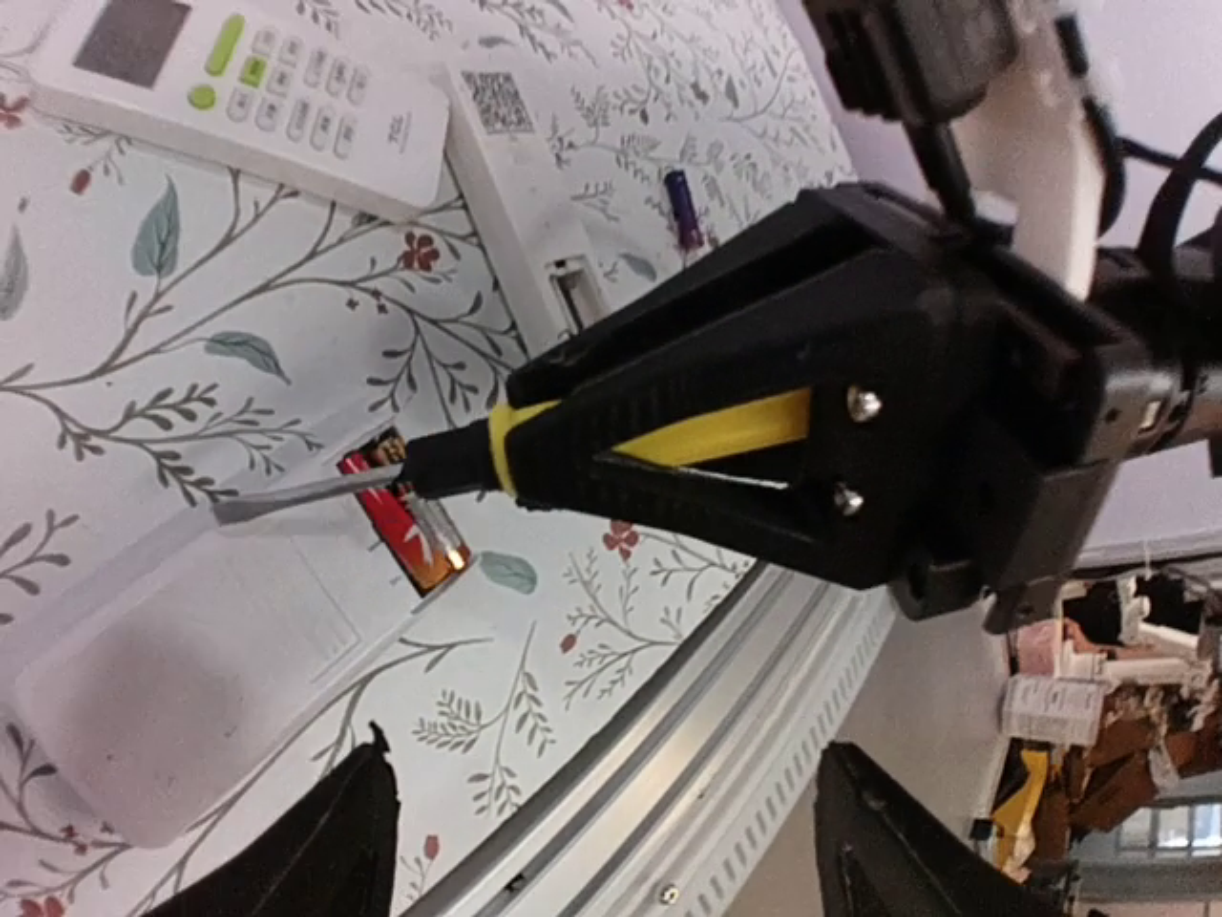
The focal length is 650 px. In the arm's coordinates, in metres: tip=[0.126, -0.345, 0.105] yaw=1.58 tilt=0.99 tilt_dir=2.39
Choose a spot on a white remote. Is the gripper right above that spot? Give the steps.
White remote: pixel (214, 81)
Going straight down, the gripper lands at: (338, 687)
Error right in the picture ≈ -0.066 m
Error up in the picture ≈ 0.168 m
Picture right, in the arm's axes = (cos(yaw), sin(yaw)) = (cos(1.58), sin(1.58)) = (-0.009, 1.000)
Picture up, in the arm's axes = (-sin(yaw), cos(yaw)) = (-1.000, -0.009)
Move = error right × picture right + error up × picture up = -0.066 × (-0.009, 1.000) + 0.168 × (-1.000, -0.009) = (-0.167, -0.068) m
Goal = tip + move = (0.126, -0.345) + (-0.167, -0.068) = (-0.041, -0.413) m
Length of the move = √((-0.167)² + (-0.068)²) = 0.180 m
Lined up (within 0.02 m)? 0.180 ≥ 0.02, so no
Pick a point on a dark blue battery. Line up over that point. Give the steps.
Dark blue battery: pixel (676, 182)
Going straight down, the gripper lands at: (338, 687)
Error right in the picture ≈ 0.156 m
Error up in the picture ≈ 0.233 m
Picture right, in the arm's axes = (cos(yaw), sin(yaw)) = (cos(1.58), sin(1.58)) = (-0.009, 1.000)
Picture up, in the arm's axes = (-sin(yaw), cos(yaw)) = (-1.000, -0.009)
Move = error right × picture right + error up × picture up = 0.156 × (-0.009, 1.000) + 0.233 × (-1.000, -0.009) = (-0.234, 0.154) m
Goal = tip + move = (0.126, -0.345) + (-0.234, 0.154) = (-0.108, -0.191) m
Length of the move = √((-0.234)² + 0.154²) = 0.280 m
Lined up before moving (within 0.02 m)? 0.280 ≥ 0.02, so no
